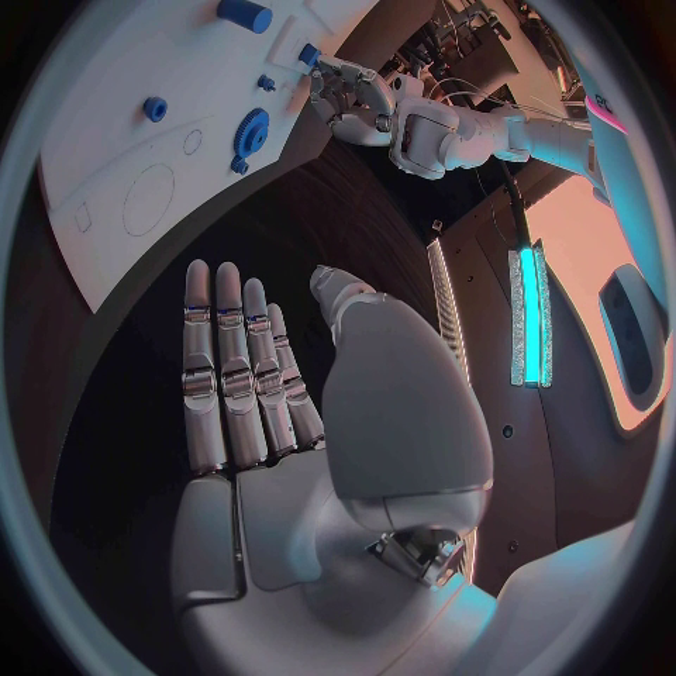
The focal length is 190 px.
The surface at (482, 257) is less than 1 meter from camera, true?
no
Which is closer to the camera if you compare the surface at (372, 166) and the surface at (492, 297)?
the surface at (492, 297)
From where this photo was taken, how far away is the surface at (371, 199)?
about 1.77 meters
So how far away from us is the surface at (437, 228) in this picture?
about 2.46 meters
